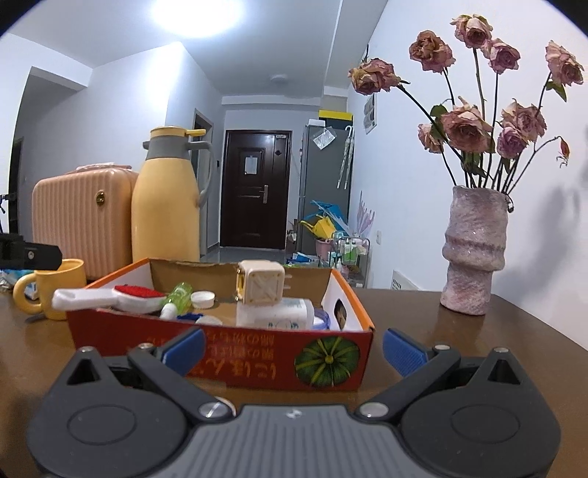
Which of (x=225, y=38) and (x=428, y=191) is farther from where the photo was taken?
(x=225, y=38)

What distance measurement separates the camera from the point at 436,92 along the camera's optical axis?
90.6 cm

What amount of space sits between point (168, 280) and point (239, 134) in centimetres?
464.5

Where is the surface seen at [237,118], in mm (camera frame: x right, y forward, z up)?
(-1017, 4286, 2614)

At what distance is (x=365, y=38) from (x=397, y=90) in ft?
3.751

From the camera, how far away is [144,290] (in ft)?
1.106

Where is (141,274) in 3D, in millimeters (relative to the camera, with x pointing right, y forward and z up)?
(-256, 406, -15)

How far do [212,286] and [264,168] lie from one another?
14.471 feet

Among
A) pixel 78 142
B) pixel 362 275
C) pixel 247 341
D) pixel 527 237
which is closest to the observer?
pixel 247 341

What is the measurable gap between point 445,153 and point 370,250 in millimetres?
1149

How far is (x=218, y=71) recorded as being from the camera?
9.861 feet

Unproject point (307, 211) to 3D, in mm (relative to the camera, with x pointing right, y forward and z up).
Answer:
(137, 2985, 599)

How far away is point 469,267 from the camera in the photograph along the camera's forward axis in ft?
1.424

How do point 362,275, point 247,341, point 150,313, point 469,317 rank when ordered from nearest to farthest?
point 247,341 → point 150,313 → point 469,317 → point 362,275

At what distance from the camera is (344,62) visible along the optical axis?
7.985ft

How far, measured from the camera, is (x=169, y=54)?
6.943ft

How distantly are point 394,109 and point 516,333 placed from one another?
63.13 inches

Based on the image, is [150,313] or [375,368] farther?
[150,313]

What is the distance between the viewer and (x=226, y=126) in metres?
4.325

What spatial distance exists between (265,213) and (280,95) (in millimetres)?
2091

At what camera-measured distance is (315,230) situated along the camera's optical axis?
2.732 metres

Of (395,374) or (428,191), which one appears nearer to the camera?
(395,374)

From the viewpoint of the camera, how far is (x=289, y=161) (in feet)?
14.631
